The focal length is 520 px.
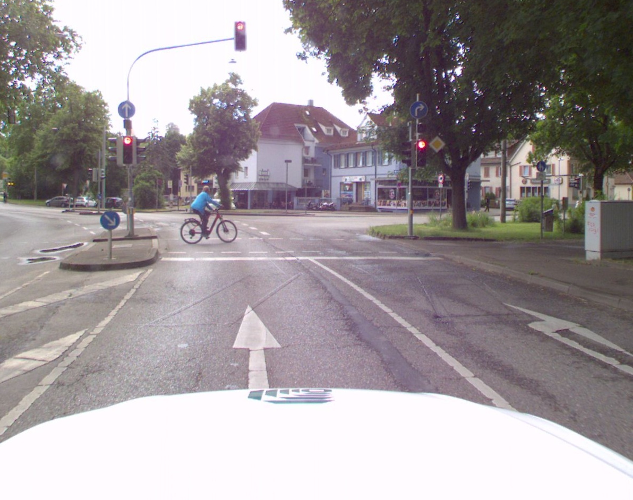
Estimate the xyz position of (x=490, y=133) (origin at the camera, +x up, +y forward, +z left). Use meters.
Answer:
(4.50, 20.16, -6.71)

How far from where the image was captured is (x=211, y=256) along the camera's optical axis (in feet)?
40.5

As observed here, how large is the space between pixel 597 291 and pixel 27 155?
81509 millimetres

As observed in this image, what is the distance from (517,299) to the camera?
7.74m

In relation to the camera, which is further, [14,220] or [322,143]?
[322,143]

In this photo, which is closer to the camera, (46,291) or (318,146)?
(46,291)

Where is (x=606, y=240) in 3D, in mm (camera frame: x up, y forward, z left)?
(248, 11590, -6185)

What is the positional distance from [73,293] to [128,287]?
0.86m

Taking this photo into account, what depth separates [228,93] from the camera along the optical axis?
1529 inches

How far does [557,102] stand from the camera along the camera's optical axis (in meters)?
30.6

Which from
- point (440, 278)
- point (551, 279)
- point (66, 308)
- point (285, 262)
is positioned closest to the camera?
point (66, 308)

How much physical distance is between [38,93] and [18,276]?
1107 inches

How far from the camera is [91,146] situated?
7478cm

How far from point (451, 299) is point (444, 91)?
1640 cm

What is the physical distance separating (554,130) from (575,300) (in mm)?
25739

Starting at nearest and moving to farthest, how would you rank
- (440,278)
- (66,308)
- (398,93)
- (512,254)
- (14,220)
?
(66,308)
(440,278)
(512,254)
(398,93)
(14,220)

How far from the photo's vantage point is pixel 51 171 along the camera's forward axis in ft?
243

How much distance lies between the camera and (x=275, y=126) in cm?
6530

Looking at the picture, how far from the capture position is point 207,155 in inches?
1763

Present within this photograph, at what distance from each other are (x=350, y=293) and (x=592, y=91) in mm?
10462

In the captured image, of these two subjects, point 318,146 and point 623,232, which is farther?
point 318,146

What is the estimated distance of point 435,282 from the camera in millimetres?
9098

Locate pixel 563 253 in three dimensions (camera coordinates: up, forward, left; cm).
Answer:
(-4, 1430, -652)
